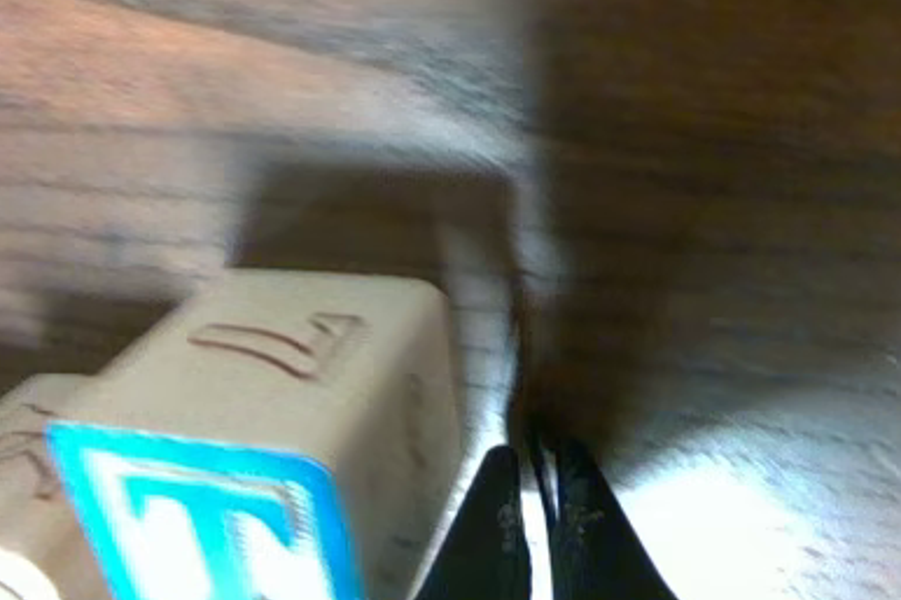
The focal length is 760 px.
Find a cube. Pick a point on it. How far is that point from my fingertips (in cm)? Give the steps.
Where the fingertips would meet: pixel (513, 508), depth: about 9.5 cm
Cube: pixel (255, 444), depth: about 6.8 cm
Ahead = object depth - fingertip depth = 6.8 - 9.5 = -2.7 cm
Right of the fingertips: about -2.3 cm
Down from the fingertips: about -1.5 cm
Straight-line distance = sqrt(ahead^2 + right^2 + down^2) = sqrt((-2.7)^2 + (-2.3)^2 + (-1.5)^2) = 3.9 cm
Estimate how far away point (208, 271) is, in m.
0.098
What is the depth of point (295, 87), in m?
0.083
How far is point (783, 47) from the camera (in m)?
0.069
